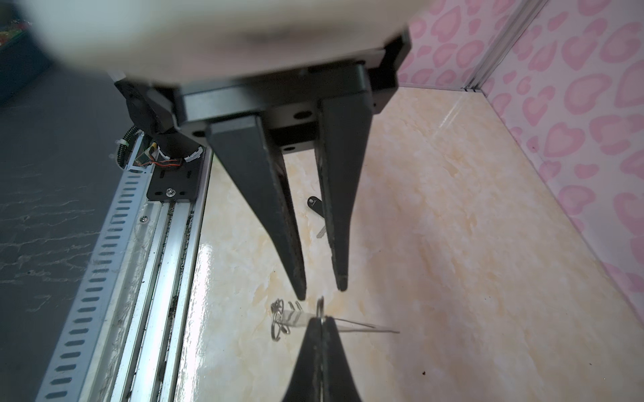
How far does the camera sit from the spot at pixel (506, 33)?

58.8 centimetres

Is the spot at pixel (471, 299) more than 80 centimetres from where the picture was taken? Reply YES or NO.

NO

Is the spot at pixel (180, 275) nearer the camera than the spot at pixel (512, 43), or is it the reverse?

the spot at pixel (180, 275)

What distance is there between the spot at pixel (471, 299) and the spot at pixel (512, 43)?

65.3 centimetres

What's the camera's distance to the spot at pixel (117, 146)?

39.2 centimetres

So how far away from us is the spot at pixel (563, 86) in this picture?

49.8 centimetres

